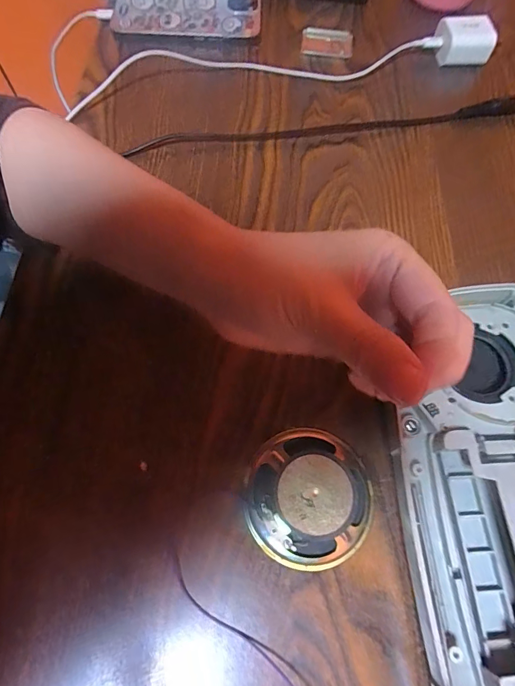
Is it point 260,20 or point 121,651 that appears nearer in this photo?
point 121,651

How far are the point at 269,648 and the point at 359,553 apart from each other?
0.065 metres

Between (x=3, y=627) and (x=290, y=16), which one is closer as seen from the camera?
(x=3, y=627)

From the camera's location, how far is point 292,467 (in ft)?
0.672

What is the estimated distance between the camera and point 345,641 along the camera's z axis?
0.197 metres

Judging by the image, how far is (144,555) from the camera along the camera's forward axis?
21.1 cm

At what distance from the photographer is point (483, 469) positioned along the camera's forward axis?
0.201 m

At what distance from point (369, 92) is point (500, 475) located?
0.328 metres

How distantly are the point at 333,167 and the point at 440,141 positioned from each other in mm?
100

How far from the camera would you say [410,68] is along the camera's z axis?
357 mm

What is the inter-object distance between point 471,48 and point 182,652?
492mm

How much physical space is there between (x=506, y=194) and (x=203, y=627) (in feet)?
1.200

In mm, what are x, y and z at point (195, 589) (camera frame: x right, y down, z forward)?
(-33, 131, 205)

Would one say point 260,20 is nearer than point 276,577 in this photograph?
No

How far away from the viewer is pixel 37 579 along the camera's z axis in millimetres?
206

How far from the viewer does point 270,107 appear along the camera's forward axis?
0.322 metres

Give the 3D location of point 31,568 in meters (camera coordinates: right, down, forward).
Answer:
(-0.122, 0.122, 0.207)

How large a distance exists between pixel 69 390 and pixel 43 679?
147 millimetres

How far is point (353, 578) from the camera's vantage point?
8.14 inches

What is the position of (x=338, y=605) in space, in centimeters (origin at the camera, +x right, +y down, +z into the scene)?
(4.2, 13.8, 20.2)

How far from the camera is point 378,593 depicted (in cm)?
20.5
